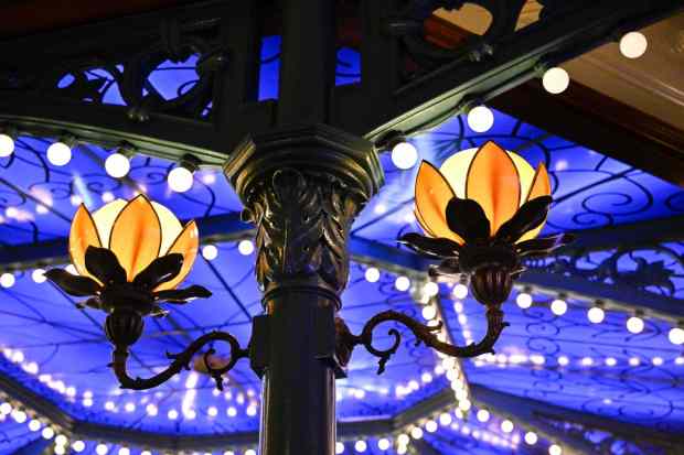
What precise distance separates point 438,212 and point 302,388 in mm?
543

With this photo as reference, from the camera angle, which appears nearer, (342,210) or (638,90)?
(342,210)

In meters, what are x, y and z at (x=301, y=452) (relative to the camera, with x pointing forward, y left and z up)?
(2.01, 0.09, -0.50)

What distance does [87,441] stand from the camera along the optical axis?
12008mm

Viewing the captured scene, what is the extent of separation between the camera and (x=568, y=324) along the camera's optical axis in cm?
771

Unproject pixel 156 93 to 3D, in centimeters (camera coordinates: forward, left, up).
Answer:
(263, 54, 39)

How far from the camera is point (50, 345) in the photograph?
934cm

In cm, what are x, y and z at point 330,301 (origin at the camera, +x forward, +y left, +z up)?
(218, 3, -18)

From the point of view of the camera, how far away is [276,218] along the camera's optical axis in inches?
88.0

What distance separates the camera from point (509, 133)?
17.5ft

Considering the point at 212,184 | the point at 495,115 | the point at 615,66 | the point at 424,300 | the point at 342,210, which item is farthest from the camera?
the point at 424,300

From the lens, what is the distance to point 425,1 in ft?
8.23

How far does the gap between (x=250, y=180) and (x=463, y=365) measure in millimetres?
7546

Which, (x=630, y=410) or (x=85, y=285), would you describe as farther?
(x=630, y=410)

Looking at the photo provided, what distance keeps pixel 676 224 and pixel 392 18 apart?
4057mm

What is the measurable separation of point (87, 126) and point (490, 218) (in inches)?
47.7

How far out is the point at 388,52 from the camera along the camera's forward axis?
2.50m

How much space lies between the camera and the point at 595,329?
779cm

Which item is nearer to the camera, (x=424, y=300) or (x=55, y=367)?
(x=424, y=300)

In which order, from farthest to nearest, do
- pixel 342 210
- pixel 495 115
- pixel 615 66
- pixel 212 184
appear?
pixel 212 184 → pixel 495 115 → pixel 615 66 → pixel 342 210

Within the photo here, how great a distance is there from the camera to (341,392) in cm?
1061

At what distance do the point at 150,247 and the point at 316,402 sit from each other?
2.09 feet

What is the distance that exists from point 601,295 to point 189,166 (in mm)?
4363
